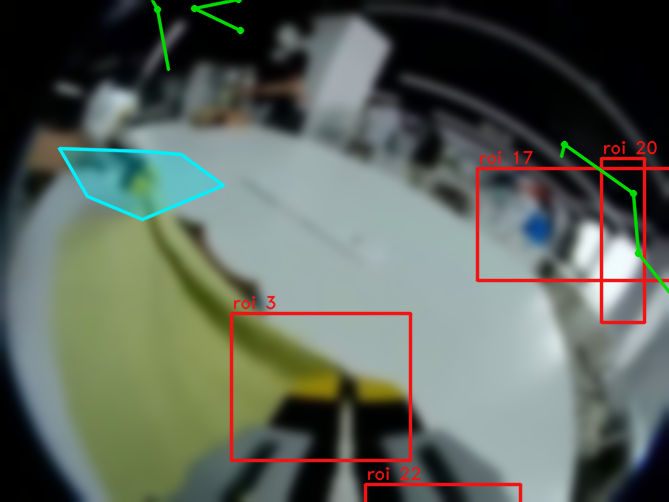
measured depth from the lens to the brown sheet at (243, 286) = 0.180 meters
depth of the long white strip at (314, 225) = 0.307 meters
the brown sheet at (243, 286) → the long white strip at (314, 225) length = 0.156 meters
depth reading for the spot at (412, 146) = 1.773 meters
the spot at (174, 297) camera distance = 0.135 meters
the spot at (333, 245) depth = 0.285 meters
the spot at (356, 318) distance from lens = 0.201 meters
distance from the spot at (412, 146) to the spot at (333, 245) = 1.991 meters
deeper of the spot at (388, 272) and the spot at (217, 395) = the spot at (388, 272)
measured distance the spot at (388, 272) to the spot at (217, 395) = 0.230 meters
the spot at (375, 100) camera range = 4.477 meters
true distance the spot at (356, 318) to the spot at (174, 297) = 0.161 meters
